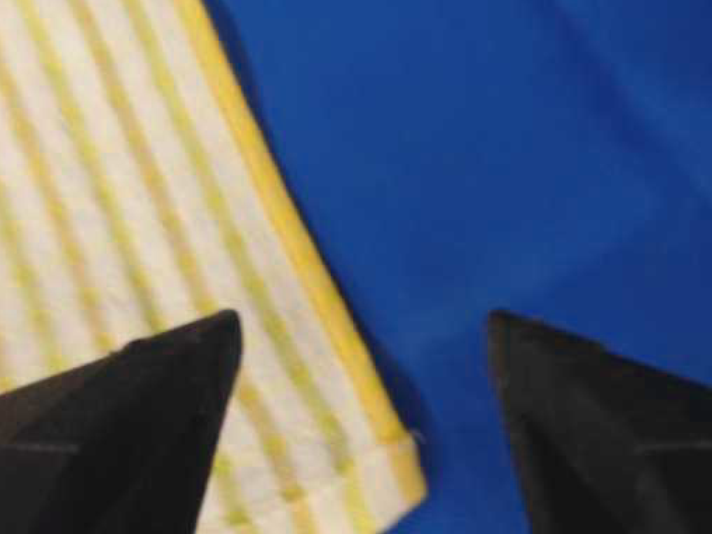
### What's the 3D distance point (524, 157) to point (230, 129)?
Around 0.080m, point to point.

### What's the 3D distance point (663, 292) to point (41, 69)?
Around 0.181m, point to point.

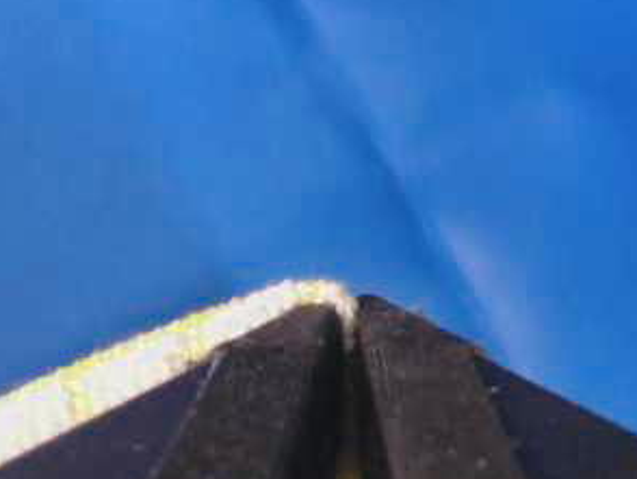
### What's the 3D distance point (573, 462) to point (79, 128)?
Around 0.238m, point to point.

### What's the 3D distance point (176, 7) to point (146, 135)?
Around 0.033m, point to point.

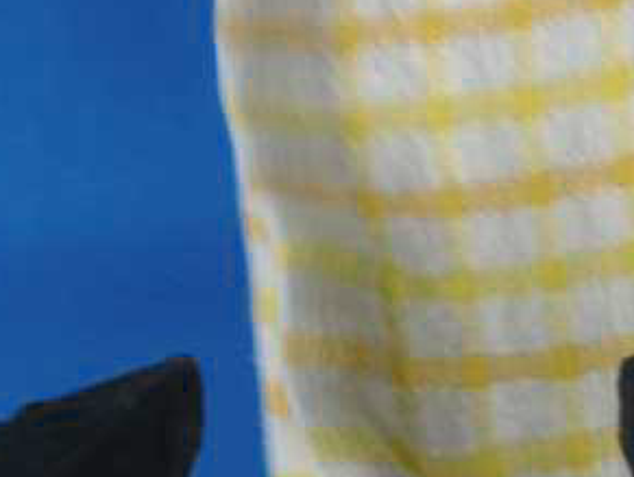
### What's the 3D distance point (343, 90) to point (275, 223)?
Around 0.026m, point to point.

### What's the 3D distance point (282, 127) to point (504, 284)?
Around 0.041m, point to point.

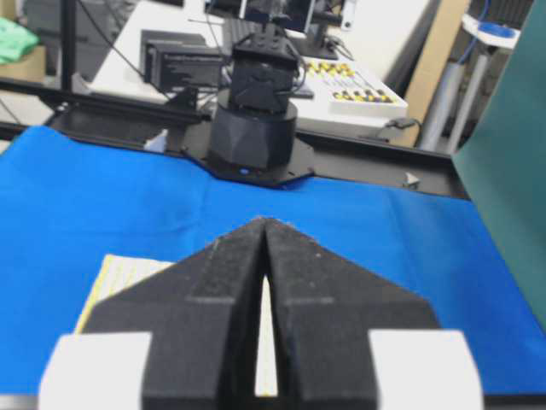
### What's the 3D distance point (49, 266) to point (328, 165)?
Around 0.463m, point to point.

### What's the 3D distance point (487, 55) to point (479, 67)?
Around 0.061m, point to point.

